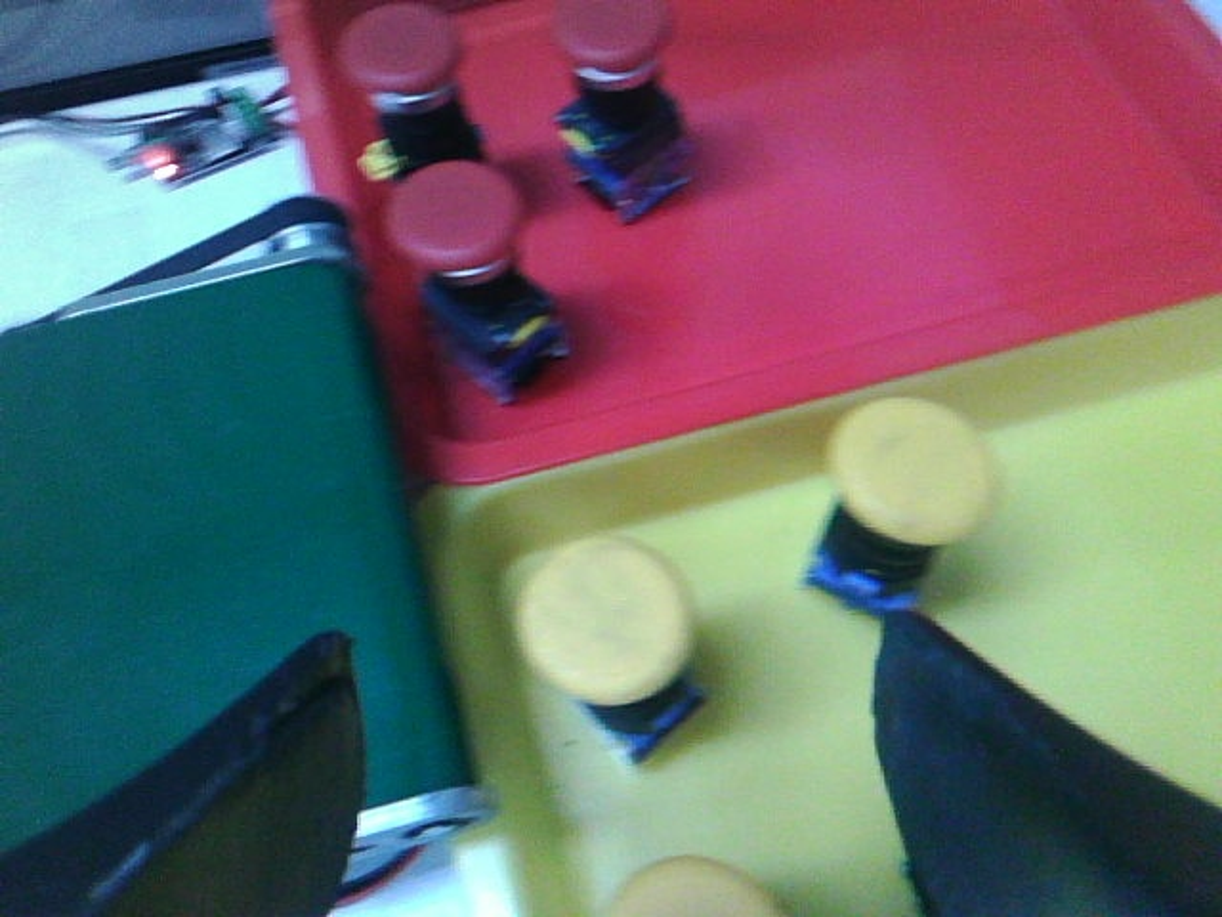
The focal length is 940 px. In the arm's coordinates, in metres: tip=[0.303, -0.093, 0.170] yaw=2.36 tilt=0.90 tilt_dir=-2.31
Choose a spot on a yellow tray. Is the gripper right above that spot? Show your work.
Yellow tray: at (1089, 587)
Going straight down, the gripper lands at: (659, 862)
Gap right in the picture ~ 0.129 m
Gap up in the picture ~ 0.073 m
Picture right, in the arm's axes = (cos(yaw), sin(yaw)) = (cos(2.36), sin(2.36)) = (-0.710, 0.704)
Picture up, in the arm's axes = (-sin(yaw), cos(yaw)) = (-0.704, -0.710)
Move = gap right * picture right + gap up * picture up = 0.129 * (-0.710, 0.704) + 0.073 * (-0.704, -0.710) = (-0.143, 0.039) m
Goal = tip + move = (0.303, -0.093) + (-0.143, 0.039) = (0.160, -0.054) m
Distance to move = sqrt((-0.143)**2 + 0.039**2) = 0.148 m
Lined up (within 0.02 m)? 0.148 >= 0.02, so no
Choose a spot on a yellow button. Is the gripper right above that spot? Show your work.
Yellow button: at (604, 610)
Going straight down, the gripper lands at: (659, 862)
Gap right in the picture ~ -0.008 m
Gap up in the picture ~ 0.041 m
Picture right, in the arm's axes = (cos(yaw), sin(yaw)) = (cos(2.36), sin(2.36)) = (-0.710, 0.704)
Picture up, in the arm's axes = (-sin(yaw), cos(yaw)) = (-0.704, -0.710)
Move = gap right * picture right + gap up * picture up = -0.008 * (-0.710, 0.704) + 0.041 * (-0.704, -0.710) = (-0.023, -0.035) m
Goal = tip + move = (0.303, -0.093) + (-0.023, -0.035) = (0.280, -0.128) m
Distance to move = sqrt((-0.023)**2 + (-0.035)**2) = 0.042 m
Lined up (within 0.02 m)? 0.042 >= 0.02, so no
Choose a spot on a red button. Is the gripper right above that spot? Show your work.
Red button: at (401, 46)
Going straight down, the gripper lands at: (659, 862)
Gap right in the picture ~ -0.069 m
Gap up in the picture ~ 0.220 m
Picture right, in the arm's axes = (cos(yaw), sin(yaw)) = (cos(2.36), sin(2.36)) = (-0.710, 0.704)
Picture up, in the arm's axes = (-sin(yaw), cos(yaw)) = (-0.704, -0.710)
Move = gap right * picture right + gap up * picture up = -0.069 * (-0.710, 0.704) + 0.220 * (-0.704, -0.710) = (-0.106, -0.205) m
Goal = tip + move = (0.303, -0.093) + (-0.106, -0.205) = (0.197, -0.298) m
Distance to move = sqrt((-0.106)**2 + (-0.205)**2) = 0.231 m
Lined up (within 0.02 m)? 0.231 >= 0.02, so no
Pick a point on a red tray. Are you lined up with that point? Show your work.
Red tray: at (940, 182)
Going straight down, the gripper lands at: (659, 862)
Gap right in the picture ~ 0.113 m
Gap up in the picture ~ 0.229 m
Picture right, in the arm's axes = (cos(yaw), sin(yaw)) = (cos(2.36), sin(2.36)) = (-0.710, 0.704)
Picture up, in the arm's axes = (-sin(yaw), cos(yaw)) = (-0.704, -0.710)
Move = gap right * picture right + gap up * picture up = 0.113 * (-0.710, 0.704) + 0.229 * (-0.704, -0.710) = (-0.241, -0.083) m
Goal = tip + move = (0.303, -0.093) + (-0.241, -0.083) = (0.062, -0.176) m
Distance to move = sqrt((-0.241)**2 + (-0.083)**2) = 0.255 m
Lined up (within 0.02 m)? 0.255 >= 0.02, so no
